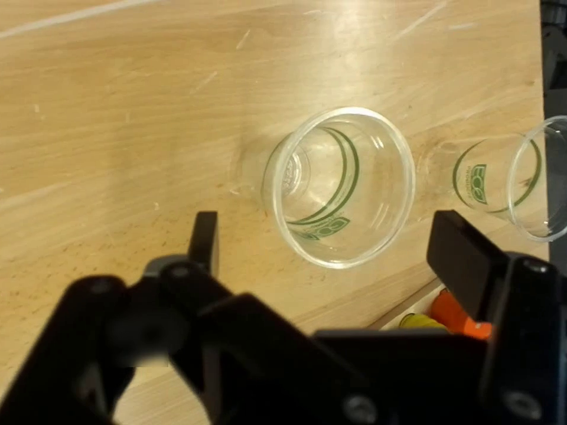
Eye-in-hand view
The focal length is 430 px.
The depth of the spot at <101, 209> is 30.0 centimetres.
The estimated depth of the spot at <72, 88> from the camera is 28.4 centimetres.
The depth at the spot at <378, 50> is 37.3 centimetres.
From where the picture was taken, the spot at <180, 264> is about 11.9 centimetres away.
